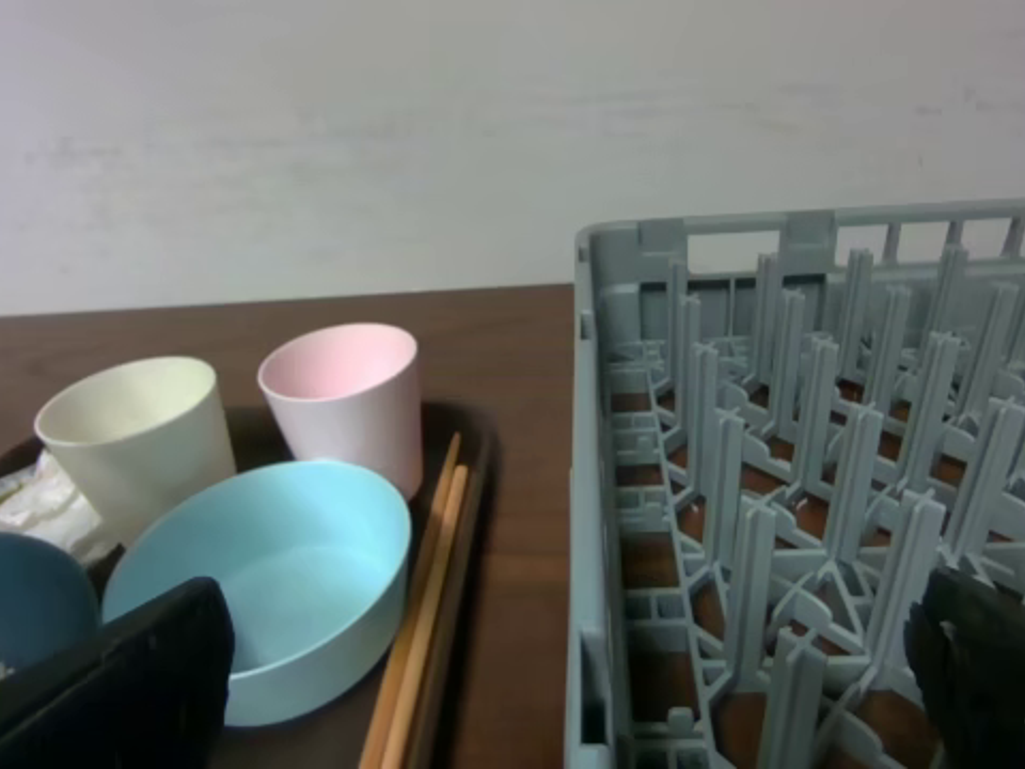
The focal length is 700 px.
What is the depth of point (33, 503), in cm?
34.8
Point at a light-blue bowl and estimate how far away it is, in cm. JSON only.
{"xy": [293, 532], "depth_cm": 33.6}
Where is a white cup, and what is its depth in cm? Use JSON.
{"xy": [127, 447], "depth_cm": 29.7}
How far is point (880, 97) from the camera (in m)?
0.540
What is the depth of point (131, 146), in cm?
57.8
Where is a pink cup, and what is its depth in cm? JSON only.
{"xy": [340, 374], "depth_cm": 37.6}
